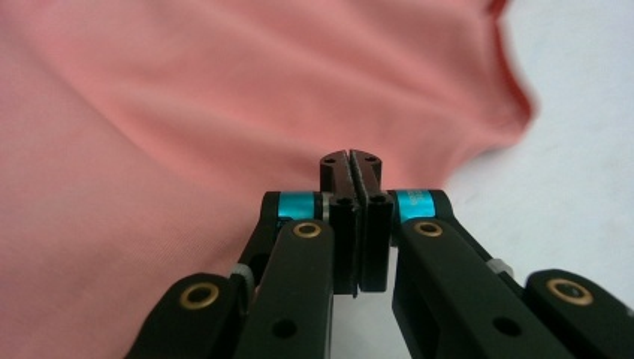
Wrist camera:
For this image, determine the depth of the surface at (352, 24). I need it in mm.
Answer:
187 mm
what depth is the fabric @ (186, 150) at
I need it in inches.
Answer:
5.5 in
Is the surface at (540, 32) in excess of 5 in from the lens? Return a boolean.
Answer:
True
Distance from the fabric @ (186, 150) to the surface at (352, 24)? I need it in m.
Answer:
0.119 m
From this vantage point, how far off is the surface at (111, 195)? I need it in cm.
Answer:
12.8 cm
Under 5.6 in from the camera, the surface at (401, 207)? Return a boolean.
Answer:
True
